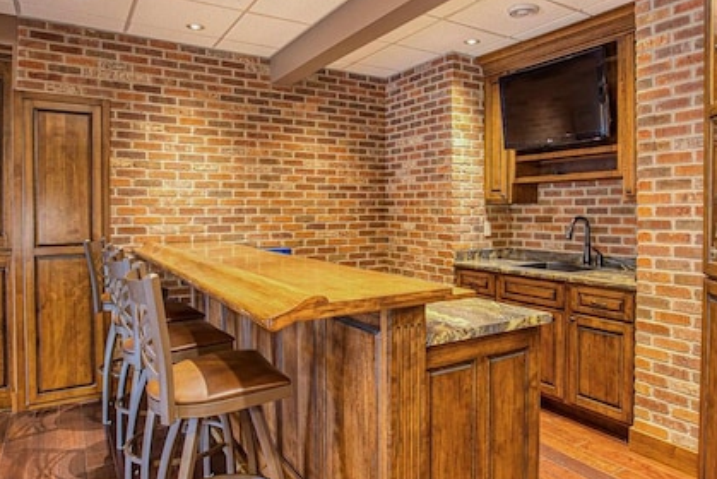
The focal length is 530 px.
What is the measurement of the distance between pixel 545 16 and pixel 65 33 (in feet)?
10.5

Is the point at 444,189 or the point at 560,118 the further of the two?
the point at 444,189

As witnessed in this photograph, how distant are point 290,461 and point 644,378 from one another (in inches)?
75.5

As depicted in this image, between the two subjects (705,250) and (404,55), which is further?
(404,55)

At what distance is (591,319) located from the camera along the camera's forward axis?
3.04 meters

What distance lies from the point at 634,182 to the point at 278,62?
112 inches

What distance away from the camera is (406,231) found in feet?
15.7

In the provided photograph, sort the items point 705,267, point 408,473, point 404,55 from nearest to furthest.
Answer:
point 408,473 < point 705,267 < point 404,55

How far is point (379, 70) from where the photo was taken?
4.73 meters

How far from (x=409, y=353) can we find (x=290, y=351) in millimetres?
760

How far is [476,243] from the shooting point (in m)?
4.25

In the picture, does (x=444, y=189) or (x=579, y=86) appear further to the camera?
(x=444, y=189)

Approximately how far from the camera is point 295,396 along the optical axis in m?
2.20

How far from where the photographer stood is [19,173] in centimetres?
376

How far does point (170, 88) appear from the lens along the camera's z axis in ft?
13.5

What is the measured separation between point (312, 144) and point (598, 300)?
2.74 m

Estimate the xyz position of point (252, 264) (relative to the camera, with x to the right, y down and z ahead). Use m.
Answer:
(-0.44, 0.10, 2.31)

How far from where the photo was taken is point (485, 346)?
1.80 meters

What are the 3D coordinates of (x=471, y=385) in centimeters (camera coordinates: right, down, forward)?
(39, 50, 178)

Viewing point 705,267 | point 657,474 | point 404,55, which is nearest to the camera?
point 705,267

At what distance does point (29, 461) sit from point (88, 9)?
265 cm

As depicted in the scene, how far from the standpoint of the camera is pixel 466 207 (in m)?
4.22

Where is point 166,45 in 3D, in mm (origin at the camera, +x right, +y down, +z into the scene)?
(-1406, -1450, 4069)
